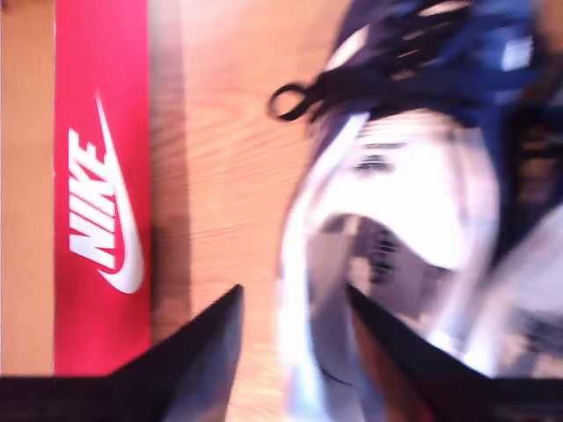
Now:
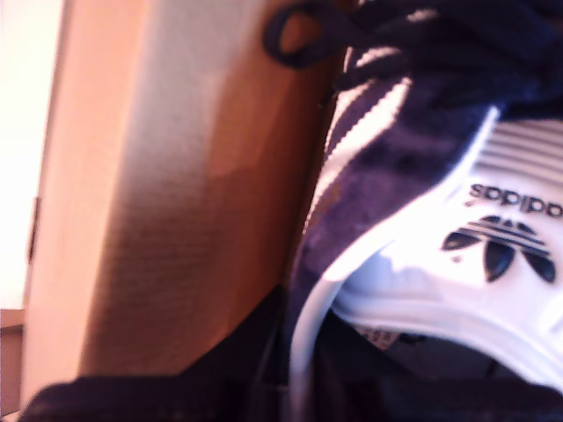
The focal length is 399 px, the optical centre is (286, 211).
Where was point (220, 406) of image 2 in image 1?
on the gripper
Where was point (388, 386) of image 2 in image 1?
on the gripper
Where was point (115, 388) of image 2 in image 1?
on the gripper
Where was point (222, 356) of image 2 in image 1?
on the gripper
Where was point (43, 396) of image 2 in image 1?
on the gripper
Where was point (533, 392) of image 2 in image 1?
on the gripper
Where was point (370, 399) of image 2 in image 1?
on the gripper
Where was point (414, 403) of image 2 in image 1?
on the gripper
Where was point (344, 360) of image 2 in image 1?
on the gripper
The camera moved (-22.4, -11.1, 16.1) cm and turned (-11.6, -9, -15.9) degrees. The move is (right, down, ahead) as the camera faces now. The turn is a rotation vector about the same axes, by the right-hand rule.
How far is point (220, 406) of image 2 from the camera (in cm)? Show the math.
Same point in image 1: it moves with the camera, so can't triangulate
Depth ≈ 5.4 cm
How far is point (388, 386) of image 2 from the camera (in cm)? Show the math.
Same point in image 1: it moves with the camera, so can't triangulate
Depth ≈ 5.6 cm
